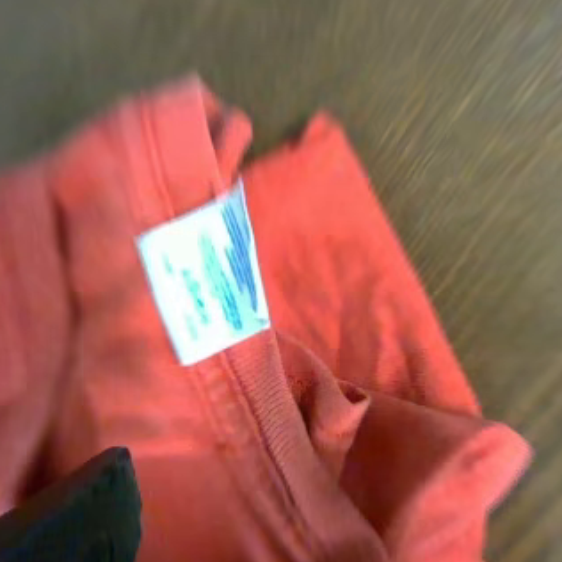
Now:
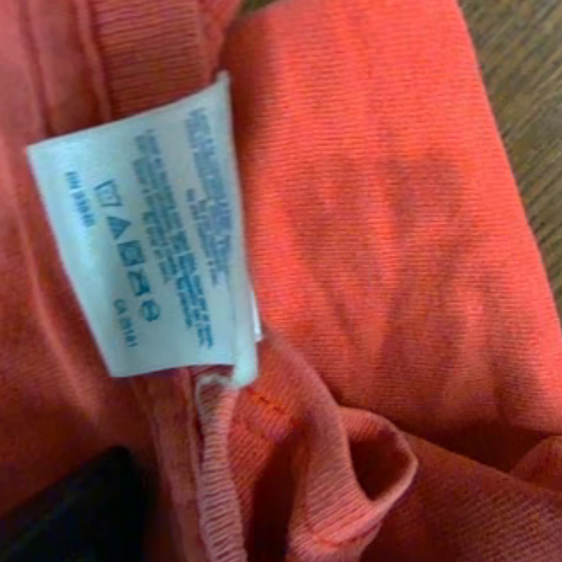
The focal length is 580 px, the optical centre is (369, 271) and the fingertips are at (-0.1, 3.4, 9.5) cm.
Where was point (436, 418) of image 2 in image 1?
[377, 380]
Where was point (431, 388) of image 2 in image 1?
[369, 367]
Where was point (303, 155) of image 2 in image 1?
[279, 243]
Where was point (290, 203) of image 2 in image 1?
[275, 268]
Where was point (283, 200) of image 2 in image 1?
[271, 266]
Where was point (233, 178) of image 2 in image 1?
[251, 239]
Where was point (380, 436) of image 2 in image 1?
[347, 385]
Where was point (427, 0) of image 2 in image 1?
[338, 153]
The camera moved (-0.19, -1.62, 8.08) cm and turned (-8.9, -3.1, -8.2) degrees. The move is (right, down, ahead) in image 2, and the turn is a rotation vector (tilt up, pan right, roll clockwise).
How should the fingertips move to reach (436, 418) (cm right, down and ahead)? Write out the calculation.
Match in image 1: (377, 380)
Lens distortion: small
Corrected for the turn = (377, 380) rotated by (8.9, 3.1, 8.2) degrees = (399, 291)
Disparity in y = 291 - 418 = -127 px
Pixels from centre = 291 - 271 = 20 px
Depth = (focal length · move down - pixels from centre · move ahead) / disparity = (580 · (-1.62) - 20 · 8.08) / (-127) = (-939.6 - 161.6) / (-127) = -1101.2 / (-127) = 8.7 cm
Right of the camera = (x - centre x) · depth / focal length = (436 - 369) · 8.7 / 580 = 1.0 cm
Down from the camera = (y - centre y) · depth / focal length = (418 - 271) · 8.7 / 580 = 2.2 cm
From the fingertips = (right, down, depth) - fingertips = (1.0, 2.2, 8.7) - (-0.1, 3.4, 9.5) = (1.1, -1.2, -0.8) cm
Between the fingers? maybe
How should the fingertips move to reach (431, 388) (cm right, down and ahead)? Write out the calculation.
Match in image 1: (369, 367)
Lens distortion: small
Corrected for the turn = (369, 367) rotated by (8.9, 3.1, 8.2) degrees = (393, 278)
Disparity in y = 278 - 388 = -110 px
Pixels from centre = 278 - 271 = 7 px
Depth = (focal length · move down - pixels from centre · move ahead) / disparity = (580 · (-1.62) - 7 · 8.08) / (-110) = (-939.6 - 56.56) / (-110) = -996.16 / (-110) = 9.1 cm
Right of the camera = (x - centre x) · depth / focal length = (431 - 369) · 9.1 / 580 = 1.0 cm
Down from the camera = (y - centre y) · depth / focal length = (388 - 271) · 9.1 / 580 = 1.8 cm
From the fingertips = (right, down, depth) - fingertips = (1.0, 1.8, 9.1) - (-0.1, 3.4, 9.5) = (1.1, -1.6, -0.4) cm
Between the fingers? maybe
